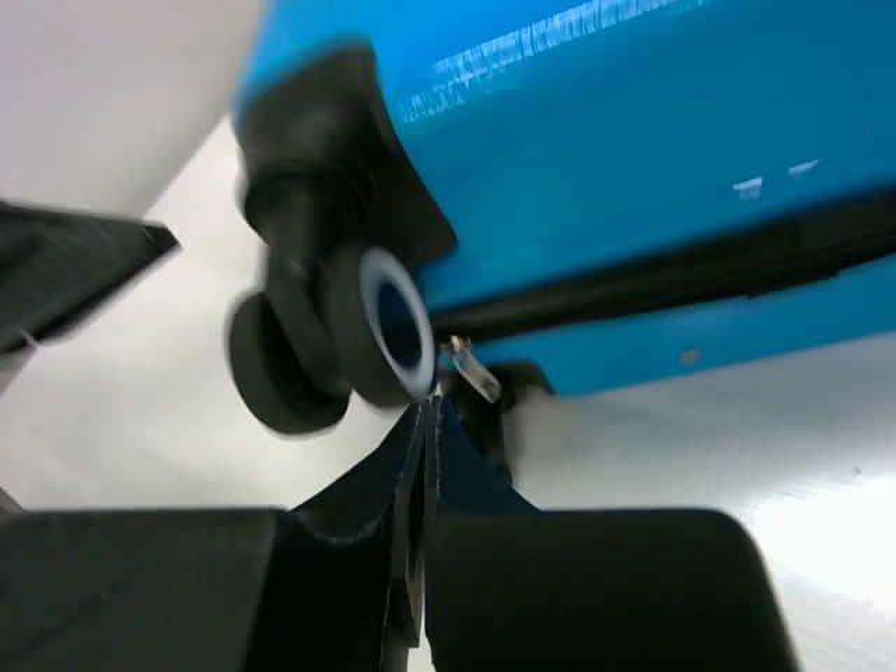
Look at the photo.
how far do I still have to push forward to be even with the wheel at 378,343 The wheel at 378,343: 1.2cm.
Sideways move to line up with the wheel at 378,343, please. For the wheel at 378,343: 1.4cm to the left.
